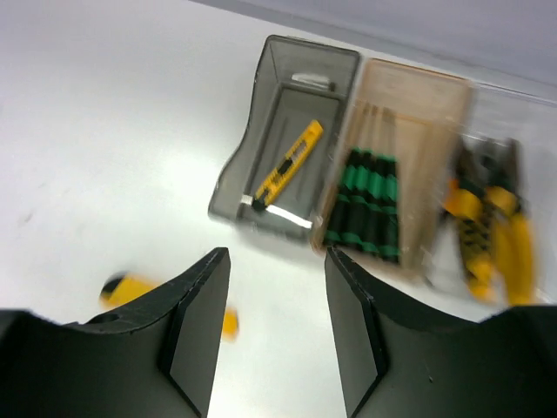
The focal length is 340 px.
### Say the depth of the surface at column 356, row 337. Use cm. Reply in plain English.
Relative to the camera, the surface at column 356, row 337 sits at a depth of 8.8 cm.

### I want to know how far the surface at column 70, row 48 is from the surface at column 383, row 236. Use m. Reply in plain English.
A string stretched from the surface at column 70, row 48 to the surface at column 383, row 236 would measure 0.387 m.

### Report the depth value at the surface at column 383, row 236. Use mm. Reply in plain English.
The camera sees the surface at column 383, row 236 at a depth of 287 mm.

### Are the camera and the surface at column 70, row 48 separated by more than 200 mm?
Yes.

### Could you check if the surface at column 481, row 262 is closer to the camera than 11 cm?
No.

